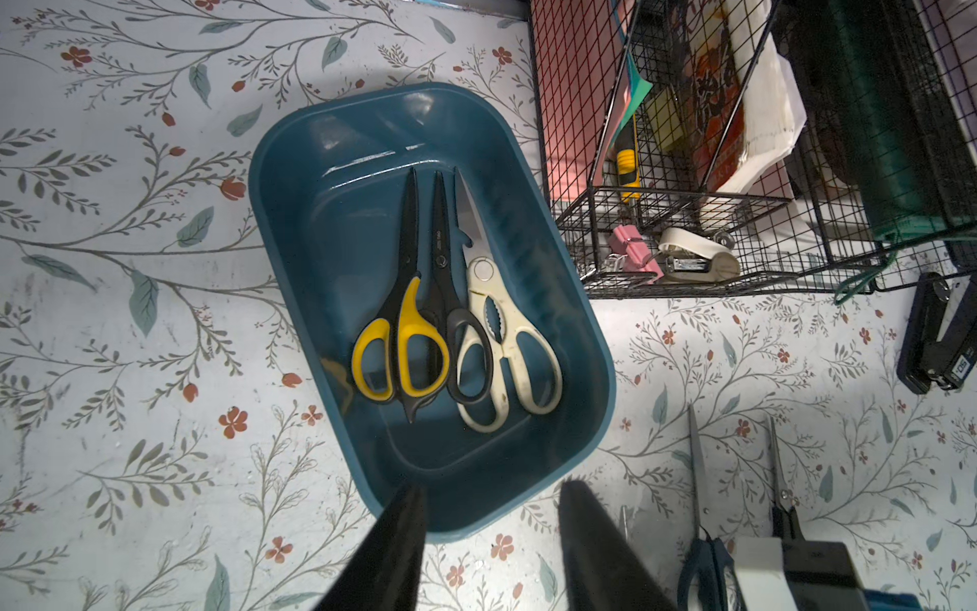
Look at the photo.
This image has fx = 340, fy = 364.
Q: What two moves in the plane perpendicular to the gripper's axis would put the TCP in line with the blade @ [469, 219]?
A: Left: 1 centimetre, up: 2 centimetres
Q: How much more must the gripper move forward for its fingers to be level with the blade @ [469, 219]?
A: Roughly 21 centimetres
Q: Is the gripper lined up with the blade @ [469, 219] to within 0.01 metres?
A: No
